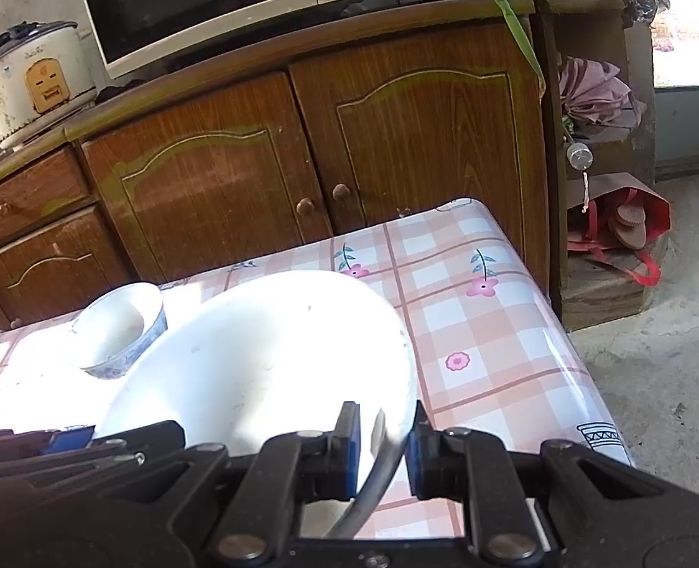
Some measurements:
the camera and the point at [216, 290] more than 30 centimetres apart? Yes
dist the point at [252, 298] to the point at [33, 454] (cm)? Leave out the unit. 12.0
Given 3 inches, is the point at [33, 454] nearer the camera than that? No
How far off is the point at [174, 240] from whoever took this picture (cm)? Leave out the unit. 76.0
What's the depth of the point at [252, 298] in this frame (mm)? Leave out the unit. 198
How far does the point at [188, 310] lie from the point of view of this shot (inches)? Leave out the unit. 21.0
